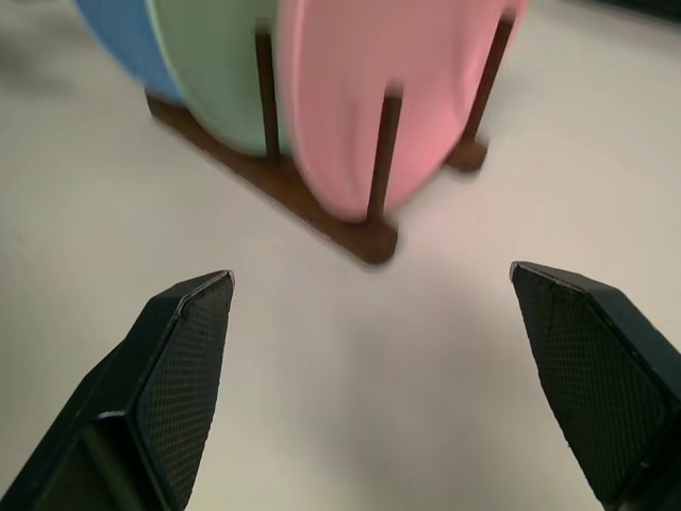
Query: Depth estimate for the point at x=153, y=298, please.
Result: 7.5 cm
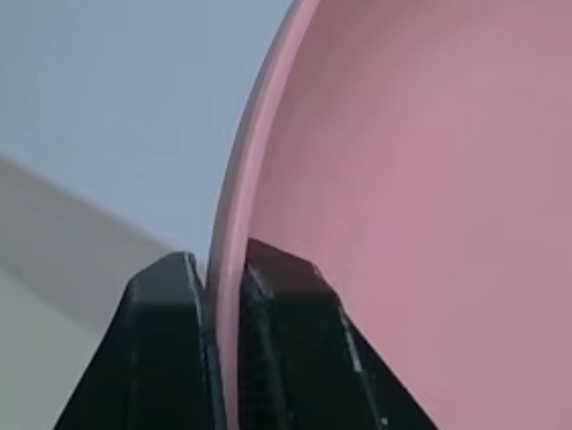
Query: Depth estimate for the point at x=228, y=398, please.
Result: 8.1 cm
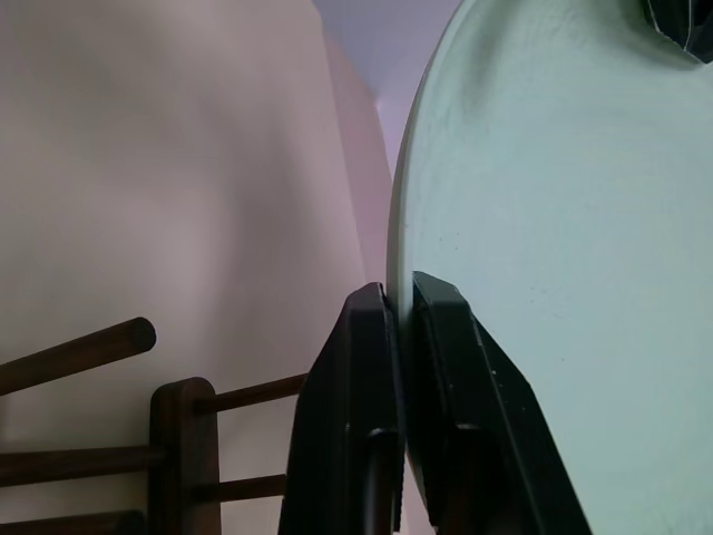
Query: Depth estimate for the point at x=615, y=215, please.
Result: 13.5 cm
